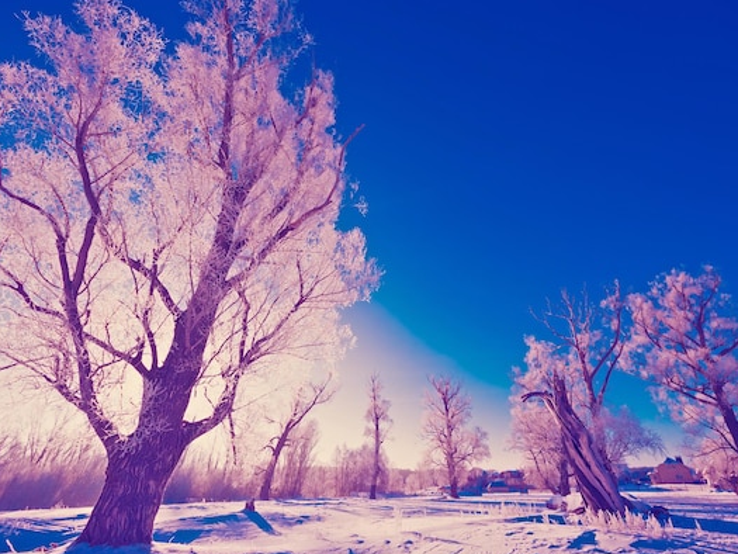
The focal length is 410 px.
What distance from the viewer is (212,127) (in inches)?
287

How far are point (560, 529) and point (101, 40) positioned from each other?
9.48 m

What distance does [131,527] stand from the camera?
5126 millimetres

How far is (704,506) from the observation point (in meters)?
12.9

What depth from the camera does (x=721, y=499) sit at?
16733 mm

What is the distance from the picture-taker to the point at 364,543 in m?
5.41

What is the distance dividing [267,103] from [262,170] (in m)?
1.34

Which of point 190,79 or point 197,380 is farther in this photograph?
point 190,79

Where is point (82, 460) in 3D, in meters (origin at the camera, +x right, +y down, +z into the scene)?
(-11.14, 7.15, 16.20)

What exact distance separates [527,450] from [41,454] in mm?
29057

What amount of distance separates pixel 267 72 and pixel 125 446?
21.8ft

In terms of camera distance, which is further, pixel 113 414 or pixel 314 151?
pixel 314 151

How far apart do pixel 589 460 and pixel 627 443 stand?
2220 cm

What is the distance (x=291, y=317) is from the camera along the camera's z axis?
7237mm

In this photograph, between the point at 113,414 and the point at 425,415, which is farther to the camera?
the point at 425,415

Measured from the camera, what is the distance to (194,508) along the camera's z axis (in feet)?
40.4

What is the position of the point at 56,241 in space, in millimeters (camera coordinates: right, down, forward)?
(-4186, -478, 5642)

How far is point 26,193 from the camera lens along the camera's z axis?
5.73 metres

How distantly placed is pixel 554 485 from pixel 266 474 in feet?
77.2

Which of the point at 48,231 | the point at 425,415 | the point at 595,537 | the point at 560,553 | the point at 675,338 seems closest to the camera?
the point at 560,553

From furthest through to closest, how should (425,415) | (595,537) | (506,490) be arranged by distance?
(506,490) > (425,415) > (595,537)

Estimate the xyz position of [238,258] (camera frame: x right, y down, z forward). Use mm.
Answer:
(-2145, -309, 6811)

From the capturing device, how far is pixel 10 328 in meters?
5.34
